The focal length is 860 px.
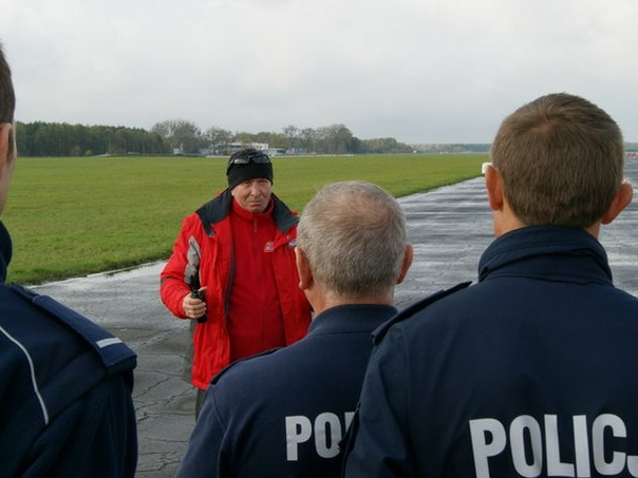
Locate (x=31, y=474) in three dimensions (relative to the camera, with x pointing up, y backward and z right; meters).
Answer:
(-0.42, -1.56, -0.52)

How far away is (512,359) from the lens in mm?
1773

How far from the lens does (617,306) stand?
1.87 metres

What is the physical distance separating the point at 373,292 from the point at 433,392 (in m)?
0.73

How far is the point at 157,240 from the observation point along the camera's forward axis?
20425mm

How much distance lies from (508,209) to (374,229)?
59 cm

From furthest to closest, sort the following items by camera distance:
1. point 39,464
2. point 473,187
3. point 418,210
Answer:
point 473,187 → point 418,210 → point 39,464

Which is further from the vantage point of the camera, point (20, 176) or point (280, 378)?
point (20, 176)

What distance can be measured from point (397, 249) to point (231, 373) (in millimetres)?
612

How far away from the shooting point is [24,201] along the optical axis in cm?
3997

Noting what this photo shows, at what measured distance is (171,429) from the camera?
6458 millimetres

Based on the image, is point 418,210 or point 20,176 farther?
point 20,176

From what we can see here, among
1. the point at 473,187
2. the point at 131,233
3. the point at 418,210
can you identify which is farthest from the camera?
the point at 473,187

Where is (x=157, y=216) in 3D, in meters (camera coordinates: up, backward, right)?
(0.72, -28.06, -5.23)

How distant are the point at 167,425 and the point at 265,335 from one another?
220cm

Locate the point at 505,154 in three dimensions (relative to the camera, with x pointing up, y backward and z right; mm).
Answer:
(196, -1995, 433)

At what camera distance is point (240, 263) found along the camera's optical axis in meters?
4.78

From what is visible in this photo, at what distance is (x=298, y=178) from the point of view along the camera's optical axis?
6264 cm

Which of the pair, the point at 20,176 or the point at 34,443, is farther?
the point at 20,176

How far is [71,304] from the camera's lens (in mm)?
11998

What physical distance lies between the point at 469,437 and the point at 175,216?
26412mm

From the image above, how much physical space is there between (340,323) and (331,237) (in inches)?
10.2

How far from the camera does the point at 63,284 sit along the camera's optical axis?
46.2ft
